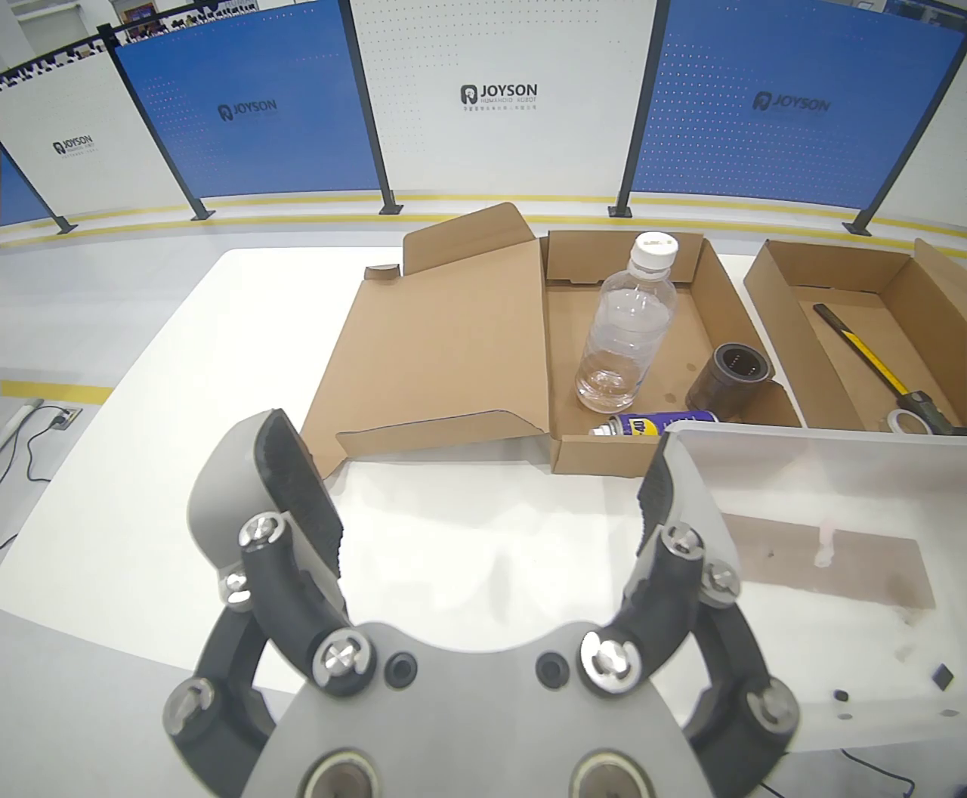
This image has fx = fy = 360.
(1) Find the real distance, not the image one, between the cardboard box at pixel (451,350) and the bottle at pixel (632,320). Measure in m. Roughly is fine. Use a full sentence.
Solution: The 3D distance between the cardboard box at pixel (451,350) and the bottle at pixel (632,320) comes to 0.19 m.
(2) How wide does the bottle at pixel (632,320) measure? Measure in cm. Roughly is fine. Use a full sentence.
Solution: The true width of the bottle at pixel (632,320) is 6 cm.
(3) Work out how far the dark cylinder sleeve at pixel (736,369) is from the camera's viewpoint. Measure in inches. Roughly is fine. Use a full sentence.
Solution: In this image, the depth of the dark cylinder sleeve at pixel (736,369) is roughly 14 in.
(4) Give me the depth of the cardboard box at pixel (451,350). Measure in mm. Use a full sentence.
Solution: Looking through the camera, the cardboard box at pixel (451,350) is about 408 mm away.
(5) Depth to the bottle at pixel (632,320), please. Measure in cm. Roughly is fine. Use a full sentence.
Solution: The estimated depth of the bottle at pixel (632,320) from the camera is 29 cm.
